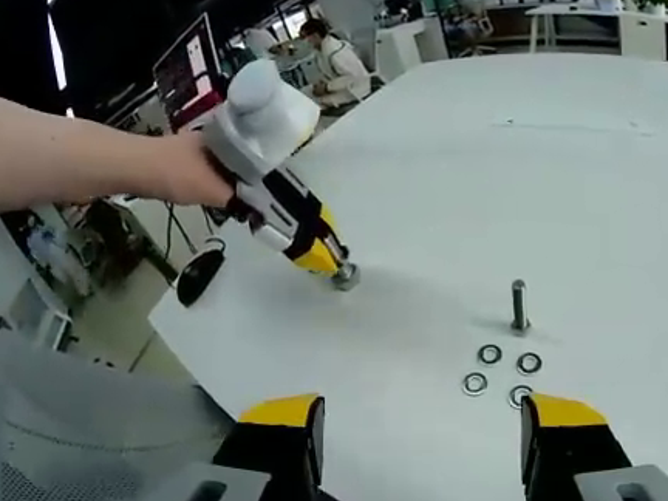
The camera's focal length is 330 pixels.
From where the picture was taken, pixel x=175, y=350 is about 44 centimetres away.
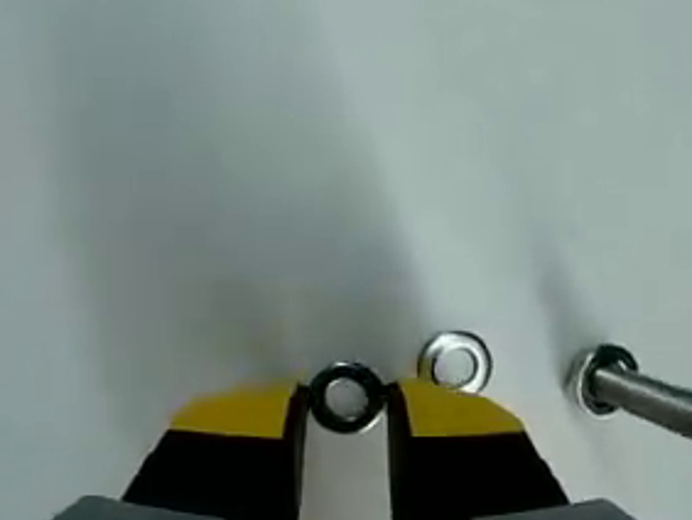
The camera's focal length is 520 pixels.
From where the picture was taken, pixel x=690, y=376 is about 14 centimetres away.
